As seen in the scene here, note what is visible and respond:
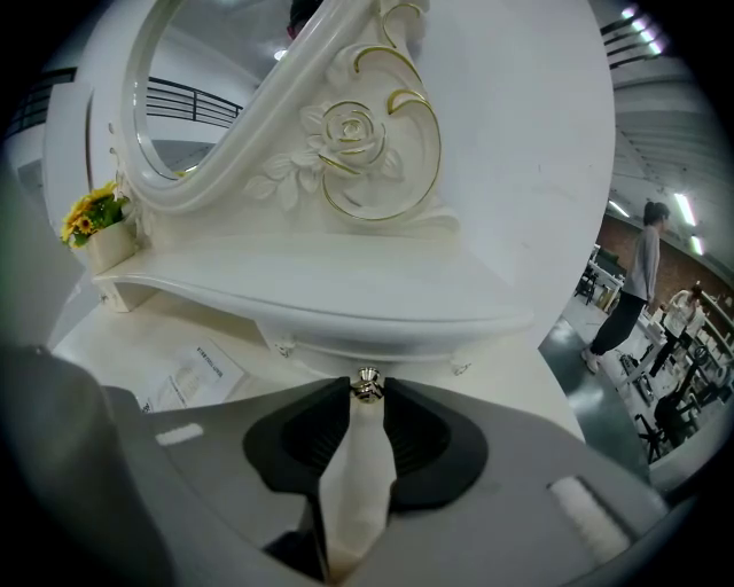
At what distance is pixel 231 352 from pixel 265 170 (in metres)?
0.20

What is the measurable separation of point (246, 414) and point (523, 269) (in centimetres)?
32.9

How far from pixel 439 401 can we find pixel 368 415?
74 millimetres

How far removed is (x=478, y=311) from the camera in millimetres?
76

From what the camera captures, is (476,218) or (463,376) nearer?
(463,376)

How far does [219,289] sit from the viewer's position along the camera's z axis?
0.08 metres

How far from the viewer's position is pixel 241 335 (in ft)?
0.55

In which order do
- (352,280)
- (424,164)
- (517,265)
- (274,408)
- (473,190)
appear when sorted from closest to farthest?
(274,408) → (352,280) → (424,164) → (473,190) → (517,265)

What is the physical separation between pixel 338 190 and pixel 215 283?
135mm

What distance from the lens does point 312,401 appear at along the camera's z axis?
7.1 cm

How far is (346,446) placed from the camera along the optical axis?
0.317 feet

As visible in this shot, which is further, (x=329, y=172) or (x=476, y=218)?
(x=476, y=218)

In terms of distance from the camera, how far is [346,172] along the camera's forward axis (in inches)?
5.49

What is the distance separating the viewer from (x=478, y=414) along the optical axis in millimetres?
56

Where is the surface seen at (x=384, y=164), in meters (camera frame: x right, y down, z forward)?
(0.016, -0.116, 0.133)

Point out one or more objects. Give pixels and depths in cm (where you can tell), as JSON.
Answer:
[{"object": "drawer", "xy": [377, 342]}, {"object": "little shelf", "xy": [286, 286], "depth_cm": 8.8}]

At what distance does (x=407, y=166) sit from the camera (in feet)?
0.44

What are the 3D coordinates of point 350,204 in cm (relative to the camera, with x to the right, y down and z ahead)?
(-1.7, -9.1, 16.4)
